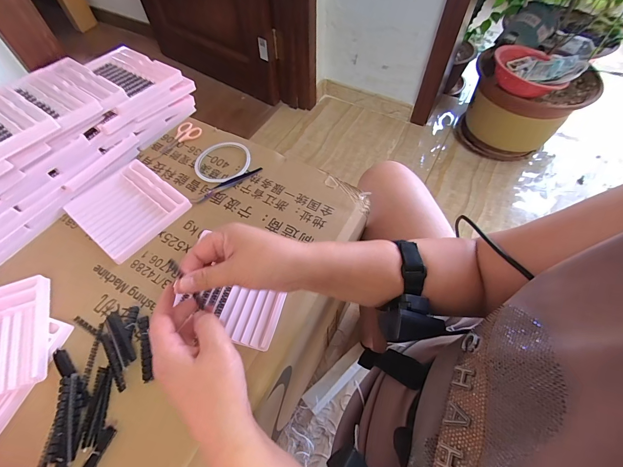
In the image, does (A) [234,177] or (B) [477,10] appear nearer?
(A) [234,177]

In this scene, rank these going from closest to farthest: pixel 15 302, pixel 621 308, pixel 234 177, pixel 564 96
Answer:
pixel 621 308, pixel 15 302, pixel 234 177, pixel 564 96

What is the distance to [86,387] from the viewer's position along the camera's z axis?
34.7 cm

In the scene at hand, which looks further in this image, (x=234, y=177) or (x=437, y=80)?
(x=437, y=80)

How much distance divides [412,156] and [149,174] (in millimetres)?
1110

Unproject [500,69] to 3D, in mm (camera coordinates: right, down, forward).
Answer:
(611, -531, 1010)

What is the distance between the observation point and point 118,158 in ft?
1.712

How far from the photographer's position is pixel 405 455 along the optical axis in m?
0.314

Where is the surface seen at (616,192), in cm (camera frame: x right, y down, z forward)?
(26.0, -3.5, 26.7)

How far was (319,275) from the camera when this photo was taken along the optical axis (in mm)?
322

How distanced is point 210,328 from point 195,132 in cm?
42.0

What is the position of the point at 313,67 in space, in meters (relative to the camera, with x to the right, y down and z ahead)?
(0.010, -0.728, 1.362)

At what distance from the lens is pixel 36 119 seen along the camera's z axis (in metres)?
0.390

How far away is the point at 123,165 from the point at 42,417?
0.371 m

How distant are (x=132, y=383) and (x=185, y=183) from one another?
30.1 cm

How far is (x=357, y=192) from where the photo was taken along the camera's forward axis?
49.5 cm

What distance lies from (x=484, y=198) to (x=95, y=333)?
126.2cm

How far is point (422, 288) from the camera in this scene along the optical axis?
1.108 feet

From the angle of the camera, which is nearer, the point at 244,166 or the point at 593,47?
the point at 244,166

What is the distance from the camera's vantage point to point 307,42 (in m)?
1.274

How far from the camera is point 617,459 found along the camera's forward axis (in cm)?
17.1

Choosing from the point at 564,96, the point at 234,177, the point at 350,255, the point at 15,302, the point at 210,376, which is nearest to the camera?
the point at 210,376

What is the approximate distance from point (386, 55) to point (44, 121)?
49.06 inches
